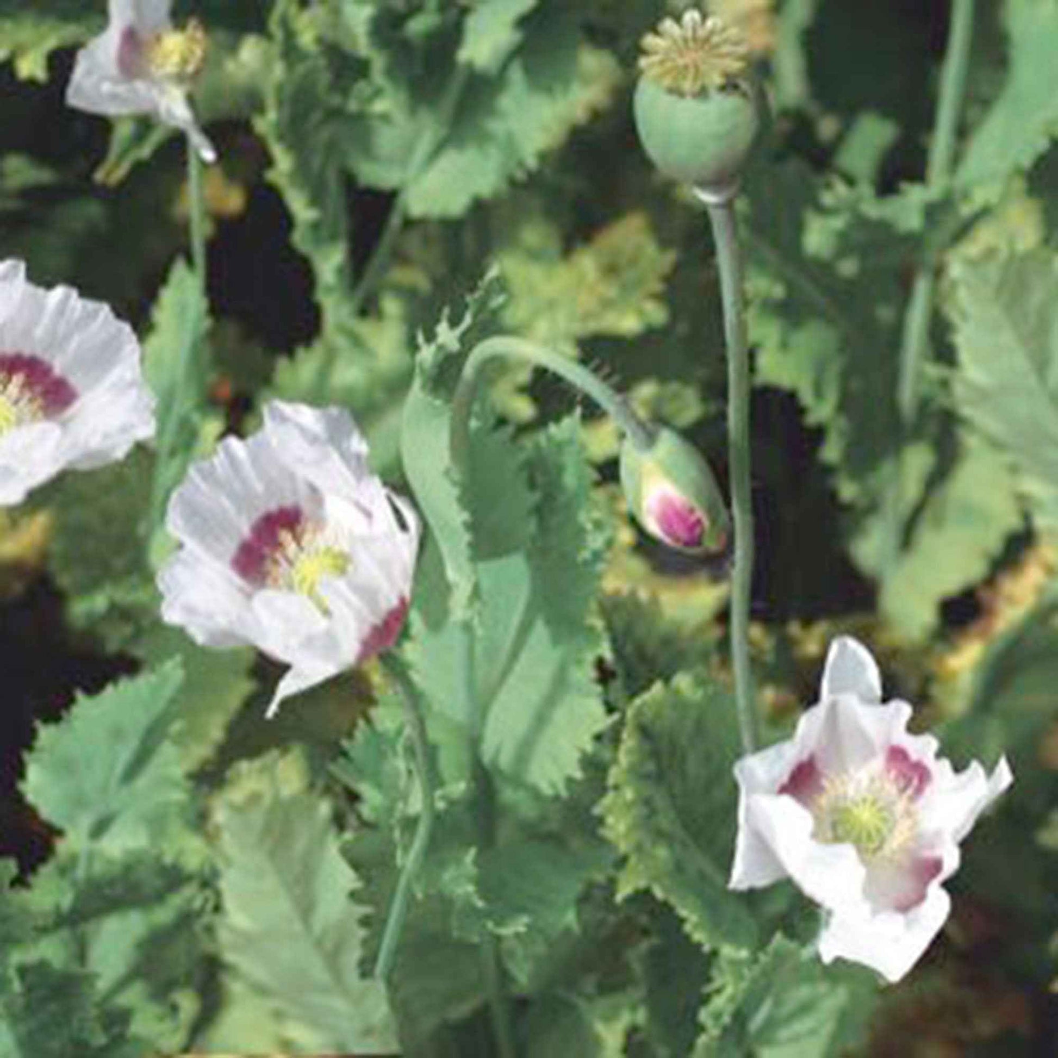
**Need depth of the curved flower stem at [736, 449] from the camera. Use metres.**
It's about 1.398m away.

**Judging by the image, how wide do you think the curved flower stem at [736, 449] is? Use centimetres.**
Looks like 0.6cm.

